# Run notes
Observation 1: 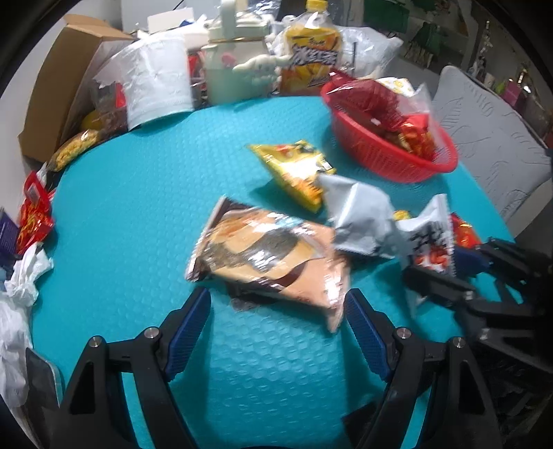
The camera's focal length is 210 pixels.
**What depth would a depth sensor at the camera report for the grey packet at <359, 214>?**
Roughly 118mm

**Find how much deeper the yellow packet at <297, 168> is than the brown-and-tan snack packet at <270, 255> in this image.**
Roughly 26mm

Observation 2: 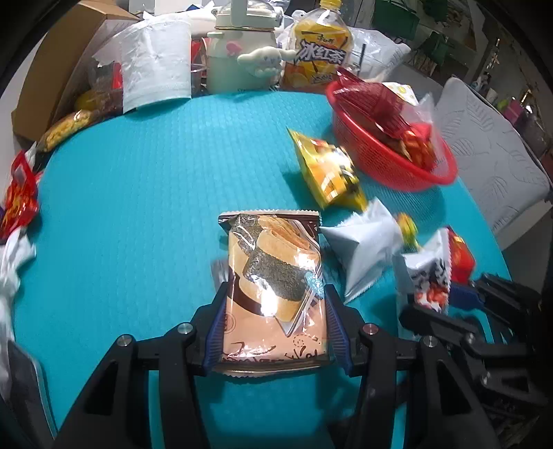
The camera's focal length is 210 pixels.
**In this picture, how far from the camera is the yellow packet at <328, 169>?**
Roughly 155mm

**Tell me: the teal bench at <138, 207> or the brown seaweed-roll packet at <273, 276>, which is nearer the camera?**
The brown seaweed-roll packet

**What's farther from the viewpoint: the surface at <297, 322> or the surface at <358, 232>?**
The surface at <358, 232>

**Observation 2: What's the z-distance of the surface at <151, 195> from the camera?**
Roughly 148mm

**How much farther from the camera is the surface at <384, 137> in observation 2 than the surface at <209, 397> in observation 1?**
93mm

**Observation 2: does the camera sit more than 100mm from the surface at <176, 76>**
Yep

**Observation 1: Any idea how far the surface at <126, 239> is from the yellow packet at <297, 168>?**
Roughly 148mm

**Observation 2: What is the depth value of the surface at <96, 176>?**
Roughly 146mm

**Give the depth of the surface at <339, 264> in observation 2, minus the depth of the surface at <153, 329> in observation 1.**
77mm

